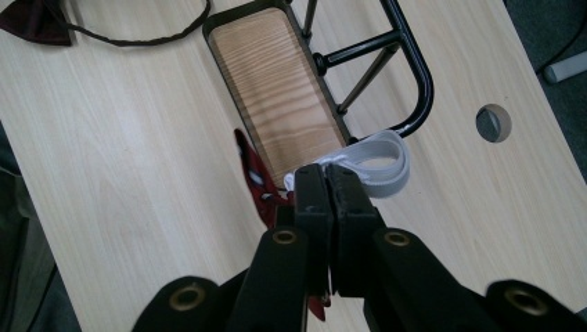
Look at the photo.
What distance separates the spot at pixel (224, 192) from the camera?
~32.8 cm
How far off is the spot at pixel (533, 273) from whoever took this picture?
~36.0 cm
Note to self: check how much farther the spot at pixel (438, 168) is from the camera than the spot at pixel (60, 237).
~5.4 cm
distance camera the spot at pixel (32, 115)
~31.1 cm
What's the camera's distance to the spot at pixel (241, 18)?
~33.3 cm
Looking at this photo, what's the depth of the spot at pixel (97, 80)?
~32.1 cm
